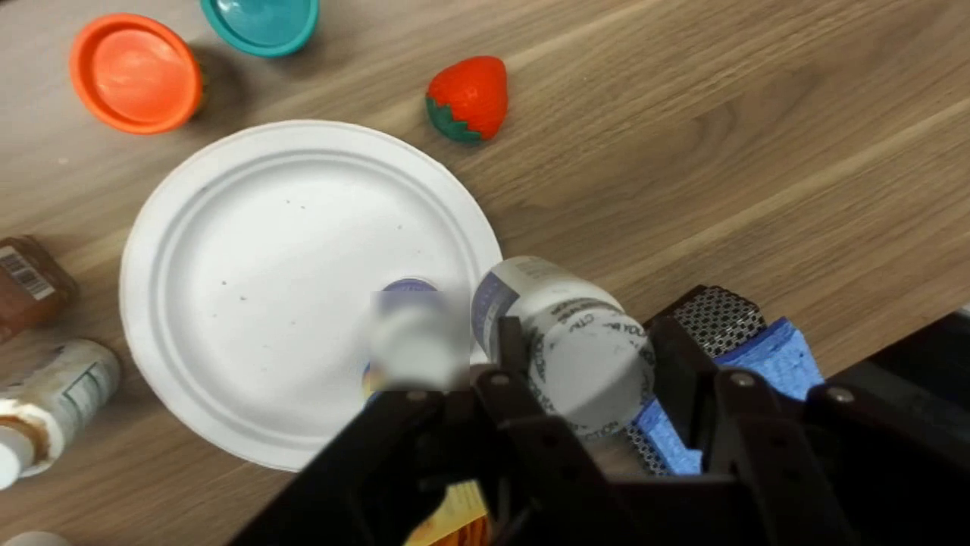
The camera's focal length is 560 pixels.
Check whether the white plate measures more than 50 centimetres from side to side. Answer yes or no. no
camera to the white plate distance pls
No need to be exact. Reply in plain English. Roughly 33 centimetres from the viewpoint.
